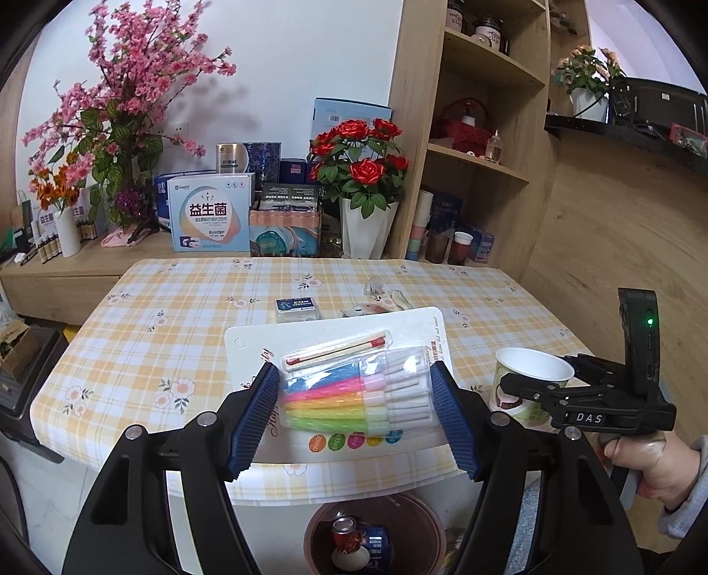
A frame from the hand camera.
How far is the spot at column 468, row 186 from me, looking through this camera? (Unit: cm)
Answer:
104.1 centimeters
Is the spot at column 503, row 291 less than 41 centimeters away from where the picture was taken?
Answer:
no
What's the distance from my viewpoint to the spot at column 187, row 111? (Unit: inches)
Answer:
28.5 inches
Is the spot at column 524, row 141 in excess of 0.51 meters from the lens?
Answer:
yes
